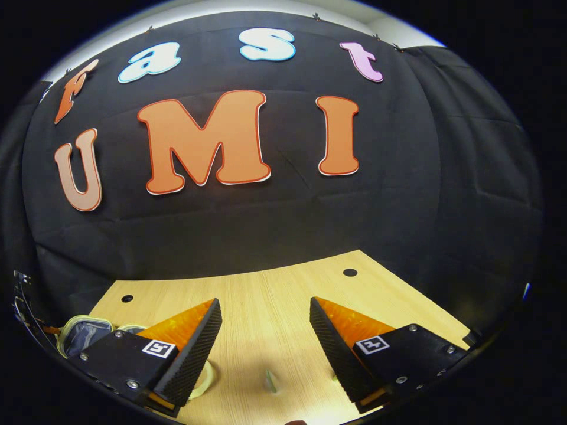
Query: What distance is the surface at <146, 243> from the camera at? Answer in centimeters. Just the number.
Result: 51.0
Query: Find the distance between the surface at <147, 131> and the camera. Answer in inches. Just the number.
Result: 14.9
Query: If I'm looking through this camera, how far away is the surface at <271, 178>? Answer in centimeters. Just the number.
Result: 54.5
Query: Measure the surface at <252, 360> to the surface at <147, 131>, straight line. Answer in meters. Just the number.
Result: 0.716
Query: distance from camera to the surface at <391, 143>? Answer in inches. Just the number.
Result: 24.2
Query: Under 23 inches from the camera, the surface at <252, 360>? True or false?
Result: True
